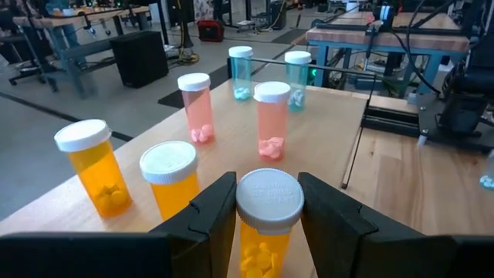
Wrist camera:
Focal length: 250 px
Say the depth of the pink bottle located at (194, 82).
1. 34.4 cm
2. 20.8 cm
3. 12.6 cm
2. 20.8 cm
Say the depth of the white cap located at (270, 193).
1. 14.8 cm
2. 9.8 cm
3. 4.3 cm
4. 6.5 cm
2. 9.8 cm
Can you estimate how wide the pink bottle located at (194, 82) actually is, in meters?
0.023 m
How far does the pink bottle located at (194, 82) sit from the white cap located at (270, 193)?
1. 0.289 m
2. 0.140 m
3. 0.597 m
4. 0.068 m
2. 0.140 m
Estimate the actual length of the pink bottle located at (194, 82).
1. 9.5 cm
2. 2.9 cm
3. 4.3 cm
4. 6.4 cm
4. 6.4 cm
